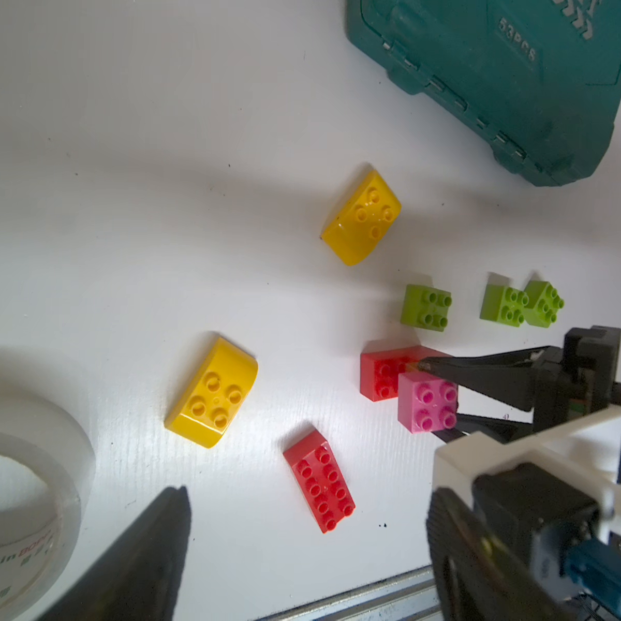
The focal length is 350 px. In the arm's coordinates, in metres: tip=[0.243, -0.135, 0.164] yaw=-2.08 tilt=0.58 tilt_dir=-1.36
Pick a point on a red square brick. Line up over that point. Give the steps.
Red square brick: pixel (382, 370)
Spot straight below the gripper: (215, 379)
Offset right in the picture ≈ 0.124 m
Offset up in the picture ≈ -0.010 m, after correcting for the viewing angle (in raw pixels, the point is above the landing spot)
Picture right, in the arm's axes = (cos(yaw), sin(yaw)) = (cos(-2.08), sin(-2.08)) = (-0.487, -0.873)
Picture up, in the arm's axes = (-sin(yaw), cos(yaw)) = (0.873, -0.487)
Move = offset right × picture right + offset up × picture up = 0.124 × (-0.487, -0.873) + (-0.010) × (0.873, -0.487) = (-0.069, -0.103) m
Goal = tip + move = (0.243, -0.135) + (-0.069, -0.103) = (0.174, -0.238) m
Length of the move = √((-0.069)² + (-0.103)²) = 0.124 m
Lined up to begin with (within 0.02 m)? 0.124 ≥ 0.02, so no
